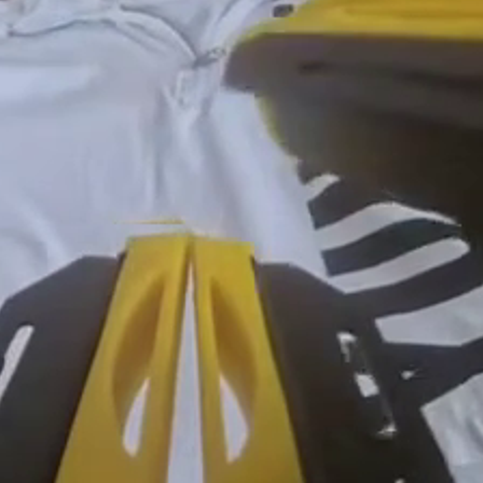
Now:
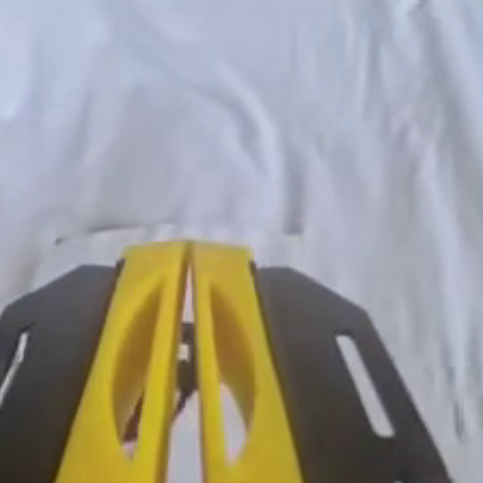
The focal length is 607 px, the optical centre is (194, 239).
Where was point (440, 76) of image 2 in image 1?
[220, 178]
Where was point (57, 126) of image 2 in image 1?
out of view
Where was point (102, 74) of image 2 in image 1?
out of view
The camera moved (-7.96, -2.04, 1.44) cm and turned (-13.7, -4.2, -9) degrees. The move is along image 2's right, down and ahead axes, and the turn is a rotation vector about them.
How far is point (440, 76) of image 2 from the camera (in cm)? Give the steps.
In image 1: (220, 178)
Lens distortion: too large to triangulate
Depth by eye ≈ 29.6 cm
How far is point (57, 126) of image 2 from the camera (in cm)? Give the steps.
In image 1: out of view, so can't triangulate
Depth by eye ≈ 32.9 cm
